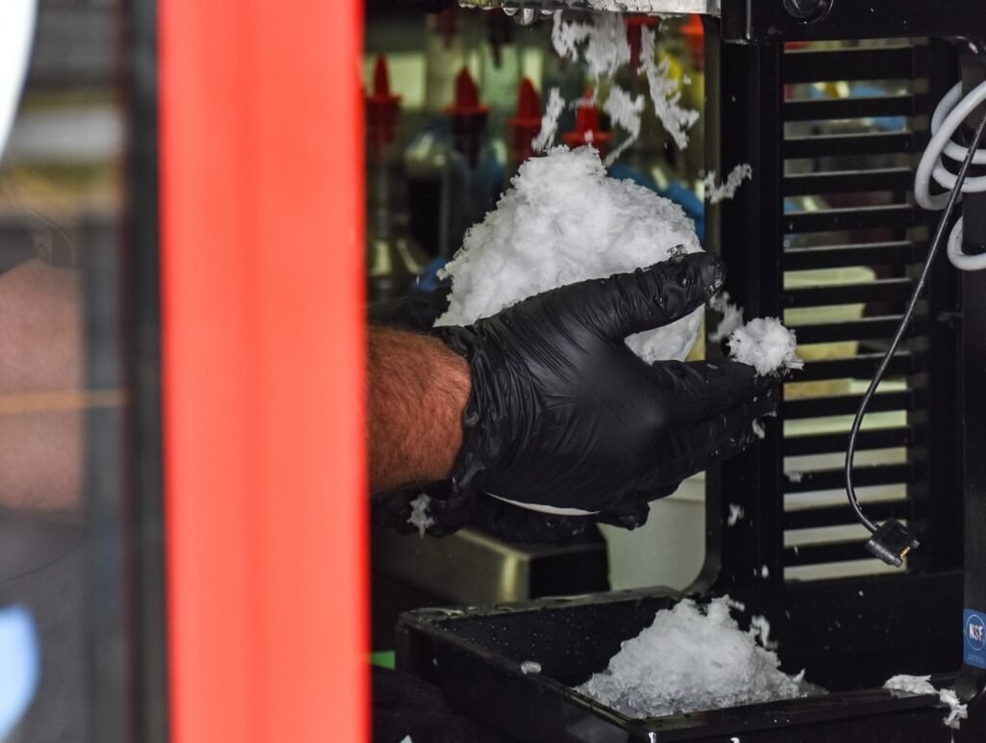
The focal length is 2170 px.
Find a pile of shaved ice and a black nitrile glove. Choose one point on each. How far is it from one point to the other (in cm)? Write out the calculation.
Pile of shaved ice: at (569, 243), depth ≈ 129.6 cm
Black nitrile glove: at (598, 398), depth ≈ 122.4 cm
Gap in the image plane ≈ 9.3 cm
Depth gap = 129.6 − 122.4 = 7.2 cm
Distance = √(gap in the image plane² + depth gap²) = √(9.3² + 7.2²) = 11.8 cm
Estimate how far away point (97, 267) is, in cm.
86.2
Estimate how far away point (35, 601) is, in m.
0.875
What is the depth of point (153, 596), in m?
0.866
